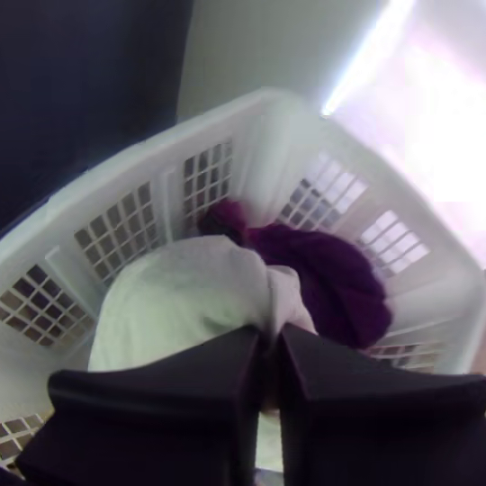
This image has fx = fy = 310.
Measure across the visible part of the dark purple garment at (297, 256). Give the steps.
Actual size ≈ 30.4 cm
Opposite edges: (233, 201), (385, 331)
Size in pixels = sqrt((385 - 233)^2 + (331 - 201)^2) = 200 px
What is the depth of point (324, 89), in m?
0.626
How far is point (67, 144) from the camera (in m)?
0.788
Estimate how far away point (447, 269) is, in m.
0.356
